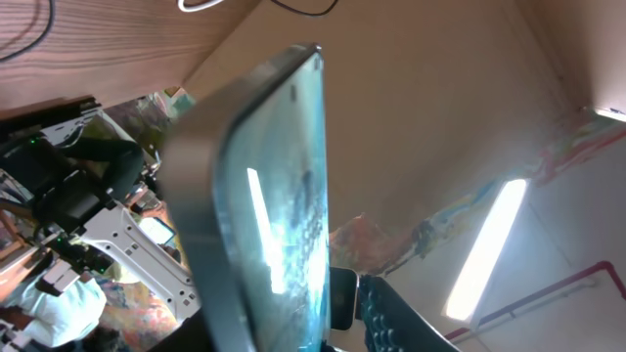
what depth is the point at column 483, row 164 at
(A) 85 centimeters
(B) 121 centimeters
A
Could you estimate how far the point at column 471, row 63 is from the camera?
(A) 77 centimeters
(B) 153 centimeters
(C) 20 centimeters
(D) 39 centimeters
A
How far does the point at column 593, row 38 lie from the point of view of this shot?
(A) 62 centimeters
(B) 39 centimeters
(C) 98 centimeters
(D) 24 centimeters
A
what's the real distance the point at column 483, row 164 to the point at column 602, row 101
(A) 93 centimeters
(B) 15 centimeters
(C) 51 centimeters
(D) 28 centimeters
D
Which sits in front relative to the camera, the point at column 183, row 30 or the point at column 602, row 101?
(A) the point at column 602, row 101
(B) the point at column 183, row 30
B
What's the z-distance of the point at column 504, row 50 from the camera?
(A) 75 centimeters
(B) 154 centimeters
A
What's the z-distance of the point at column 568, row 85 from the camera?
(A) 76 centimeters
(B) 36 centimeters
A
